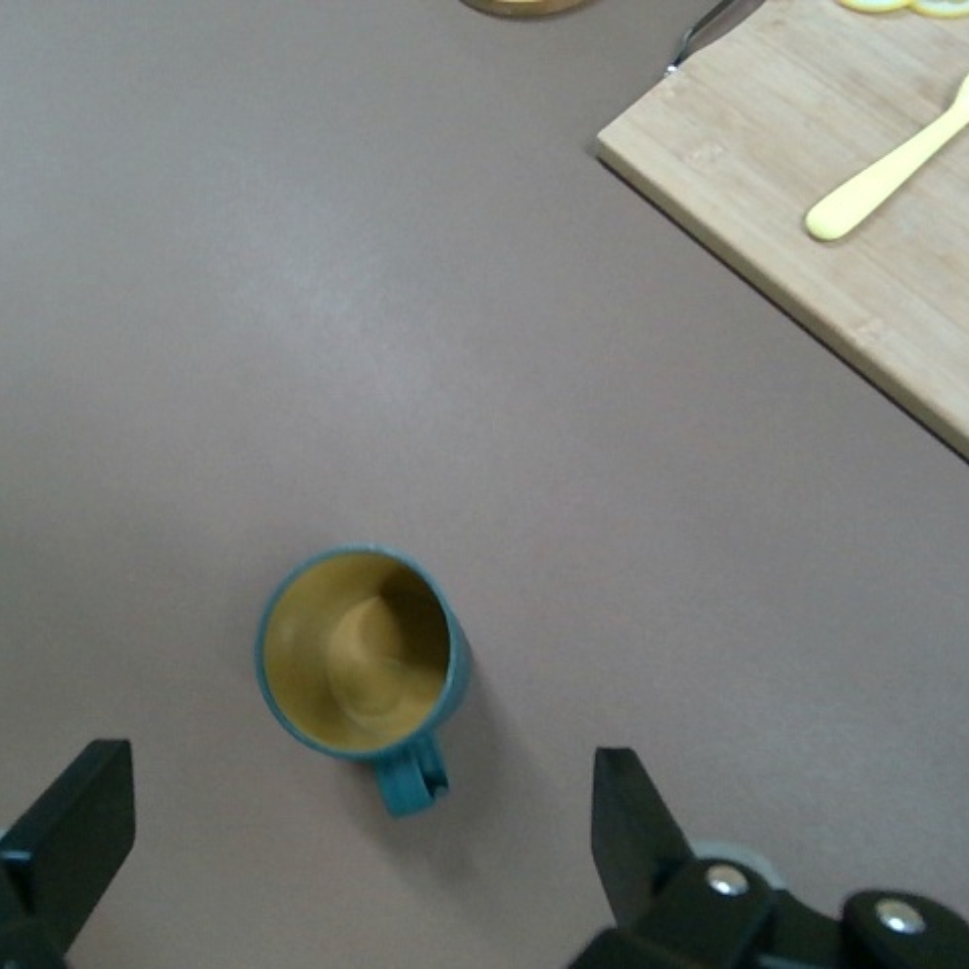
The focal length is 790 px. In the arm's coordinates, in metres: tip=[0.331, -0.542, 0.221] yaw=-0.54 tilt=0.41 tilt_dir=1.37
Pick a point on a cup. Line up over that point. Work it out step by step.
Cup: at (360, 644)
Where the gripper would land: (464, 756)
Error right in the image ≈ -0.051 m
Error up in the image ≈ 0.054 m
Image right, in the arm's axes = (cos(yaw), sin(yaw)) = (cos(-0.54), sin(-0.54)) = (0.858, -0.514)
Image up, in the arm's axes = (-sin(yaw), cos(yaw)) = (0.514, 0.858)
Move = error right * image right + error up * image up = -0.051 * (0.858, -0.514) + 0.054 * (0.514, 0.858) = (-0.016, 0.073) m
Goal = tip + move = (0.331, -0.542) + (-0.016, 0.073) = (0.315, -0.469) m
Distance to move = sqrt((-0.016)^2 + 0.073^2) = 0.075 m
Lined up to begin with (within 0.02 m)? 0.075 >= 0.02, so no
